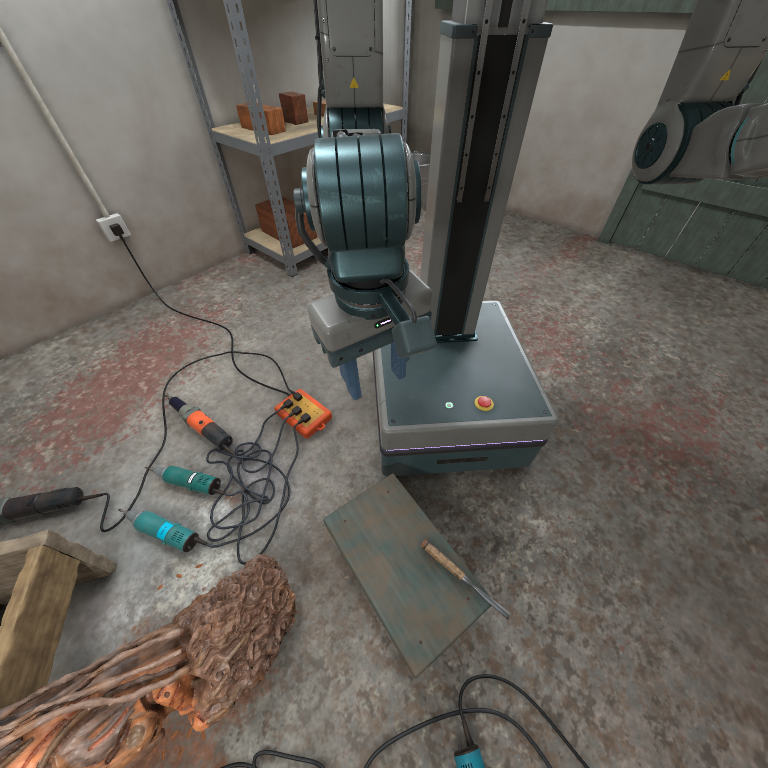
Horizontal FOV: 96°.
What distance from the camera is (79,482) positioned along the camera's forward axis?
3.333 ft

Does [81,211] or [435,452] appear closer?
[435,452]

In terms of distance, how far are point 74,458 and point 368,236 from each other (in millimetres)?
1304

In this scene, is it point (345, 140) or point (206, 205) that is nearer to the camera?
point (345, 140)

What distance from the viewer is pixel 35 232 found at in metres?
1.260

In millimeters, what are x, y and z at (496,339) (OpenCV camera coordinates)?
(339, -134, 1041)

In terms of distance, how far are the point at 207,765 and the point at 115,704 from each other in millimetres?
261

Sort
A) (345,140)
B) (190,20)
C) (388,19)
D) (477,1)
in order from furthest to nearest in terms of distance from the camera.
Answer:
1. (388,19)
2. (190,20)
3. (477,1)
4. (345,140)

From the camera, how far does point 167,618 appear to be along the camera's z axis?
2.603 feet

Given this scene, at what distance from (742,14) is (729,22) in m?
0.013

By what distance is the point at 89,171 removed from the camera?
1289 millimetres

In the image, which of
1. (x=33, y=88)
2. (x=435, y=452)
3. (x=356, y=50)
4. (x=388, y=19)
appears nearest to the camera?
(x=356, y=50)

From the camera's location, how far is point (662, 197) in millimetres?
1715

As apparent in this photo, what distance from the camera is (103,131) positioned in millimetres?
1266

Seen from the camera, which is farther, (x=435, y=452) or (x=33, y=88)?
(x=33, y=88)

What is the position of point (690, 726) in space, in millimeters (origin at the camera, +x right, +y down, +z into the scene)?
(598, 669, 674)

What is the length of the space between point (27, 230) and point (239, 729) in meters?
1.681

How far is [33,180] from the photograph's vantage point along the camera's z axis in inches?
47.02

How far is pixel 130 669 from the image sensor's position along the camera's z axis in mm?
573

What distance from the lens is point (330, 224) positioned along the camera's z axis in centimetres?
22.5

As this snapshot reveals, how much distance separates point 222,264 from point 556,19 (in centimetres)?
200.8

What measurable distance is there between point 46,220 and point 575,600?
2071 millimetres

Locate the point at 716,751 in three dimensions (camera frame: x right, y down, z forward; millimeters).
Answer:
(628, 694, 652)
